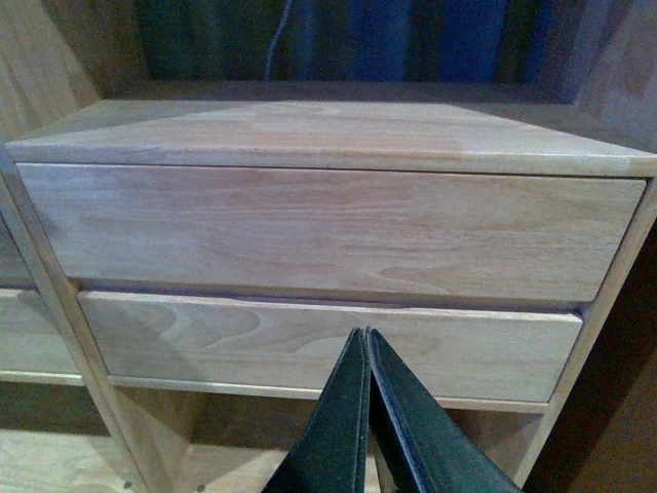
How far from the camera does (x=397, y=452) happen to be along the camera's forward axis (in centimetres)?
6.9

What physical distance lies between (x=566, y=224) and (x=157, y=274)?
0.41 metres

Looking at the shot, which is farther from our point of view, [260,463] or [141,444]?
[260,463]

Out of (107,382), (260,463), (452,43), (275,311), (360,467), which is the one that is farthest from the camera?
(260,463)

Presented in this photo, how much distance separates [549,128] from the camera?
40.3 centimetres

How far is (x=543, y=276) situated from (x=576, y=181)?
0.10m

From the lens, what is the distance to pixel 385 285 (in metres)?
0.42

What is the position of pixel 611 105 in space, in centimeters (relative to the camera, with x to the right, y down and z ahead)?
(28.2, -14.6, 40.4)

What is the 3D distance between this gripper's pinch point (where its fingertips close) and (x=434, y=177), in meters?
0.28

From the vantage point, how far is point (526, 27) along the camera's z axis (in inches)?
24.92

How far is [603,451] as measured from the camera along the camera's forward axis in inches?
24.19

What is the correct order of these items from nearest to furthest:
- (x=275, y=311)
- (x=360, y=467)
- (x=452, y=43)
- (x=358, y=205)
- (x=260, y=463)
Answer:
1. (x=360, y=467)
2. (x=358, y=205)
3. (x=275, y=311)
4. (x=452, y=43)
5. (x=260, y=463)

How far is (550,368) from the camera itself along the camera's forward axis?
0.47m

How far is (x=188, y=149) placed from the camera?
1.187 ft

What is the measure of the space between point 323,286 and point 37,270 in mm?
322

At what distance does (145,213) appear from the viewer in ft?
1.31

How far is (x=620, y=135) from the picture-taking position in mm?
381

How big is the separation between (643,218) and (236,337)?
0.43 m

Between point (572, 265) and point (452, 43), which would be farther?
point (452, 43)

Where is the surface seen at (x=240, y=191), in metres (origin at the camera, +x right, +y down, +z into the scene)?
(-0.081, -0.055, 0.376)

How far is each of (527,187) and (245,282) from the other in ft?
0.94

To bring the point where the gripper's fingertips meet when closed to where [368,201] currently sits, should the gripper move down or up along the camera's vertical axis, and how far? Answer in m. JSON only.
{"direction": "up", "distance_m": 0.067}

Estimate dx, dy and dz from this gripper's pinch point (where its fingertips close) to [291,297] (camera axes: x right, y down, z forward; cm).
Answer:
(-5.0, 2.9, 35.5)

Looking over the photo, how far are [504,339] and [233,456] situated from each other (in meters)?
0.66

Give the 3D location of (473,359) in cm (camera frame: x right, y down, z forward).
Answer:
(16.8, 12.6, 47.3)

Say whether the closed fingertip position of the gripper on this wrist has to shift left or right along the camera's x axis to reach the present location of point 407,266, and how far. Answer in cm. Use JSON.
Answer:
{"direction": "right", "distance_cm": 7.0}

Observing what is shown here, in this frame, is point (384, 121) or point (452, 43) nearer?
point (384, 121)
